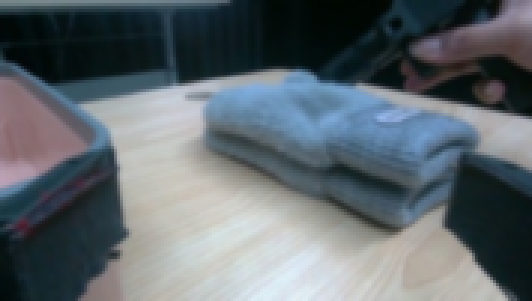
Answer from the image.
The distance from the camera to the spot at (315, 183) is 9.8 inches.
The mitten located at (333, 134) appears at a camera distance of 9.1 inches.
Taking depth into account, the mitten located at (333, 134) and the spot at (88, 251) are 7.3 inches apart.
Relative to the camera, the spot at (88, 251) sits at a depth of 2.8 inches.
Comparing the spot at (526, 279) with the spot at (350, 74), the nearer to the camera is the spot at (526, 279).
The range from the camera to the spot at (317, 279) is 7.1 inches.
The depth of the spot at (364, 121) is 8.9 inches.
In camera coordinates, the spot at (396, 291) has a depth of 6.8 inches.
